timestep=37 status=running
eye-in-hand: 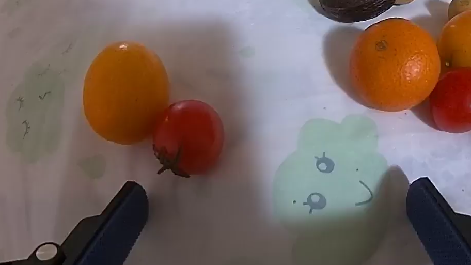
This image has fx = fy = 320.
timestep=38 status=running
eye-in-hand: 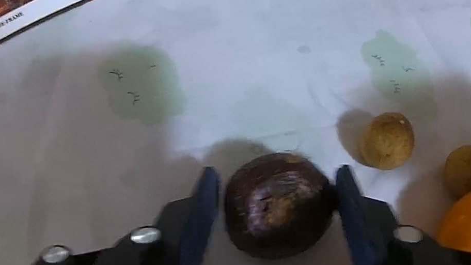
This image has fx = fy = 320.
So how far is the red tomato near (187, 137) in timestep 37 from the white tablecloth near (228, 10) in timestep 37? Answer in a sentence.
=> As the crow flies, the red tomato near (187, 137) in timestep 37 to the white tablecloth near (228, 10) in timestep 37 is 94 mm.
